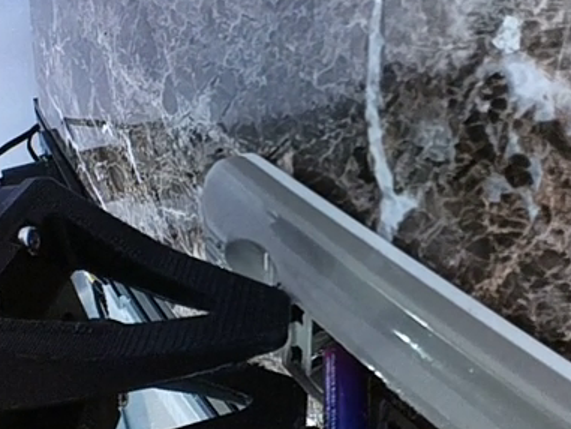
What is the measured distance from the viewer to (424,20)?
86 millimetres

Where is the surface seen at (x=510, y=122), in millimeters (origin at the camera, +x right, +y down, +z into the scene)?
(37, -15, 78)

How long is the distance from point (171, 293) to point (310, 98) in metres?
0.06

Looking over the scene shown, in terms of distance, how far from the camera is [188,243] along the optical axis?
0.23m

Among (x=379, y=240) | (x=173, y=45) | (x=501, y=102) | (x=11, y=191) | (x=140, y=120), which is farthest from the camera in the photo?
(x=140, y=120)

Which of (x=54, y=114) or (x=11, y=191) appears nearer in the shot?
(x=11, y=191)

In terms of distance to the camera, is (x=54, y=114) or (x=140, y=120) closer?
(x=140, y=120)

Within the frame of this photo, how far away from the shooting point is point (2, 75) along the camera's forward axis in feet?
1.99

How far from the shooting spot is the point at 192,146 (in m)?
0.19

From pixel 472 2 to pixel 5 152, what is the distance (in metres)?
0.69

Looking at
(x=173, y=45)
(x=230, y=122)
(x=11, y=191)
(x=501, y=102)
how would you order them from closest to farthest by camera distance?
(x=501, y=102)
(x=11, y=191)
(x=230, y=122)
(x=173, y=45)

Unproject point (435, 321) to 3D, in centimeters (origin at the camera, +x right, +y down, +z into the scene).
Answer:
(2.6, 1.9, 8.5)

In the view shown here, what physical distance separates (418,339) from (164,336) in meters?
0.05

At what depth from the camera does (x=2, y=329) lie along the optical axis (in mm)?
86

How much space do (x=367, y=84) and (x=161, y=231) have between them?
0.18 m

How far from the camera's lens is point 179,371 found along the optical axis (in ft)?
0.31

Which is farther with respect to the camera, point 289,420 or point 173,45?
point 173,45

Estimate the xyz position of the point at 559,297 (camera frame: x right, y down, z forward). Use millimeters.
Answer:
(46, 15, 78)

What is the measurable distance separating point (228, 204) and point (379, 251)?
0.05m

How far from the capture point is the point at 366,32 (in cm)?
10.0

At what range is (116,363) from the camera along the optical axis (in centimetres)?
9.0

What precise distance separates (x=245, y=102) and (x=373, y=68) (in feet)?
0.19

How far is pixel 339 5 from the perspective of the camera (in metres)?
0.10
